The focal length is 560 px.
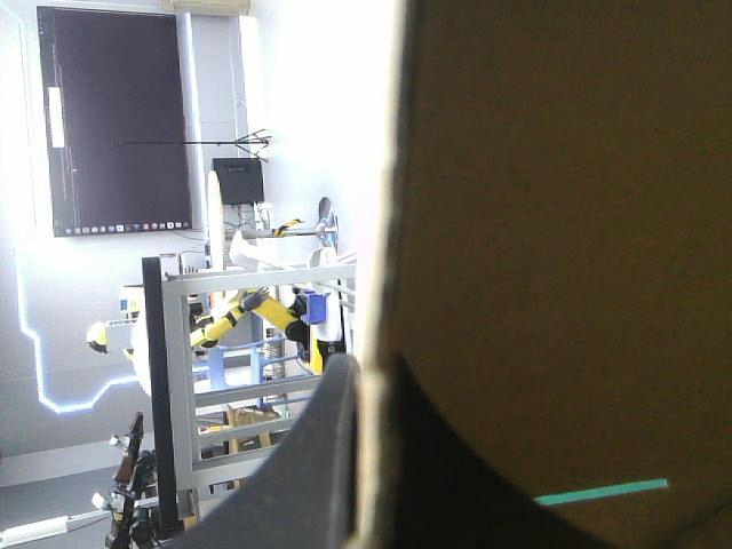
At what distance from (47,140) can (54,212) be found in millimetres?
603

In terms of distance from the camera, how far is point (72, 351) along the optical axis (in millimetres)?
4784

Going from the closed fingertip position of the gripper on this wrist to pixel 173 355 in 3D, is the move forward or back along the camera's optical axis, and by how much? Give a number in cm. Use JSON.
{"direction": "forward", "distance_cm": 148.9}

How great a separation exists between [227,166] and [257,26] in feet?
4.084

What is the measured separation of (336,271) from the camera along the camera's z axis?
1.827m

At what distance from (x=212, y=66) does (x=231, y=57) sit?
0.196m

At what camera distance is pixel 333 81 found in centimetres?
318.6

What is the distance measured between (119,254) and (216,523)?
5.242 m

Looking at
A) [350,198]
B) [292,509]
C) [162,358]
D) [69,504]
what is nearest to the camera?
[292,509]

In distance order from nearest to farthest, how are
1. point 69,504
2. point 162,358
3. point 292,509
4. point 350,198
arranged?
point 292,509 < point 162,358 < point 350,198 < point 69,504

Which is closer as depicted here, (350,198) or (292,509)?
(292,509)

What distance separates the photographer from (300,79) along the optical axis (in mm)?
3825

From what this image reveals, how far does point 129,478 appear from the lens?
1.945 meters

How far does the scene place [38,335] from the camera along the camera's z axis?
15.479ft

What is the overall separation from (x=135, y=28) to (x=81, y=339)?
2717mm

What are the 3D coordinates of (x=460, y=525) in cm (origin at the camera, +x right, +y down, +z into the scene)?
(1.1, 3.0, 6.1)

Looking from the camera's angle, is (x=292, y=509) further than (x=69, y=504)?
No

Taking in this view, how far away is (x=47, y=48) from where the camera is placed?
4.774 m

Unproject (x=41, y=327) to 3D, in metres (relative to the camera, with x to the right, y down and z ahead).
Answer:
(-2.645, 0.675, 4.725)

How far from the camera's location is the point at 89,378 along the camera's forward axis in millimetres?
4808

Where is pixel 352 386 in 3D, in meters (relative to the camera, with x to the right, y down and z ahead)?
(-0.002, 0.025, 0.101)

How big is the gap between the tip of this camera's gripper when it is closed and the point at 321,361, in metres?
3.065

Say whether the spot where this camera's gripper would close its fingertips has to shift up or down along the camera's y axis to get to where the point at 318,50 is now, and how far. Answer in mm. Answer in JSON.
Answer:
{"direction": "up", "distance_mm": 1215}

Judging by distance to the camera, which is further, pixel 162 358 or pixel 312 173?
pixel 312 173

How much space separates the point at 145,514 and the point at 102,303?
10.962 ft

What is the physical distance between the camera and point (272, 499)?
0.225 ft

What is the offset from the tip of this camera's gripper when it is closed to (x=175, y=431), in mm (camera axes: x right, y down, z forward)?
(-535, 501, 1512)
